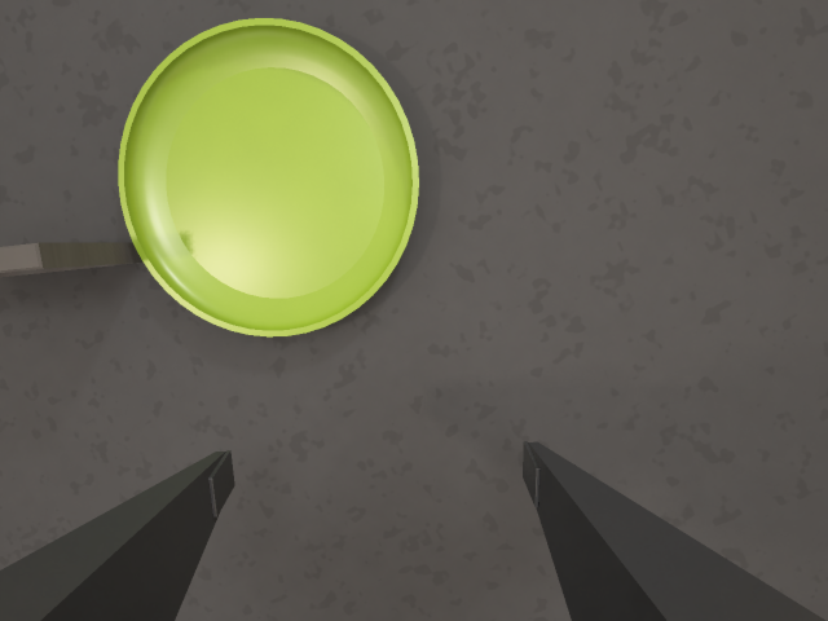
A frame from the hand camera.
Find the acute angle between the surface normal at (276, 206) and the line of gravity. 0 degrees
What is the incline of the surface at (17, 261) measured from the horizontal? 1 degree
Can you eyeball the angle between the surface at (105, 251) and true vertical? 0 degrees
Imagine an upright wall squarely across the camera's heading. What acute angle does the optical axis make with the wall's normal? 81 degrees
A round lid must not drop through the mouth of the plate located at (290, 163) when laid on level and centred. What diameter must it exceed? 126 mm
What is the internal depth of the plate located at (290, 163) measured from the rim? 10 mm
